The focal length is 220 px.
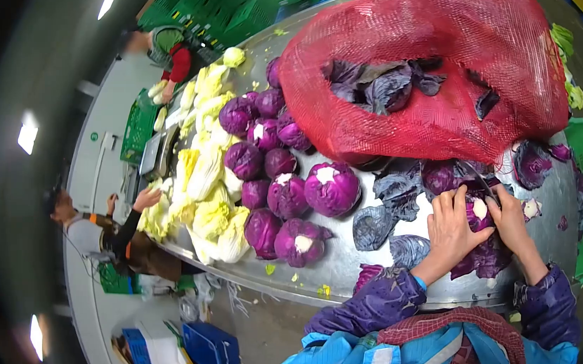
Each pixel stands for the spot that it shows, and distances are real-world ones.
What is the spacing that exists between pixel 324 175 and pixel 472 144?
30.3 cm

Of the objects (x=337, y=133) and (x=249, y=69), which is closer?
(x=337, y=133)

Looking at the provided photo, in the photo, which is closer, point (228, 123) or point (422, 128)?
point (422, 128)

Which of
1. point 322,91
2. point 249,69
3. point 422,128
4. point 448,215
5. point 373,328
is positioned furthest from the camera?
point 249,69

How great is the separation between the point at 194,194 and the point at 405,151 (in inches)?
22.10

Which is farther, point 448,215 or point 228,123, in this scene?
point 228,123

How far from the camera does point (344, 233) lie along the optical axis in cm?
49.7

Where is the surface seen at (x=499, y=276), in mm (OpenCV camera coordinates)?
(416, 201, 257)

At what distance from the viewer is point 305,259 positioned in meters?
0.46

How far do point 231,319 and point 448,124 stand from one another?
192.8cm

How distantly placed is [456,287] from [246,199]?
0.56 meters

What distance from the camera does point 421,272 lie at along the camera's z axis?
0.28 metres

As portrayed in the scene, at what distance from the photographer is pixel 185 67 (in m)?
1.12

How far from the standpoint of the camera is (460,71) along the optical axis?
383 mm

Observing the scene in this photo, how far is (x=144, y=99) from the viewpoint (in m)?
1.48

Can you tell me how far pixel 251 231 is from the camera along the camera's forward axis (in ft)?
1.72

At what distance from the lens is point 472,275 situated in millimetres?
298

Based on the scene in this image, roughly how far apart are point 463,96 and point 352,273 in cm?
47.9

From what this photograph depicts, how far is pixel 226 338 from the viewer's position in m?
1.39

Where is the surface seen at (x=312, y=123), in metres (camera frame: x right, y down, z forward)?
(0.047, -0.132, 0.475)

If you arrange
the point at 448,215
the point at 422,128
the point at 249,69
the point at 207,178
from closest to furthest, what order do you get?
the point at 448,215 < the point at 422,128 < the point at 207,178 < the point at 249,69

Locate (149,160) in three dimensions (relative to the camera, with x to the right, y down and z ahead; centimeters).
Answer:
(-88.3, -12.9, 113.9)

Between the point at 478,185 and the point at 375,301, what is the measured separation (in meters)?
0.27
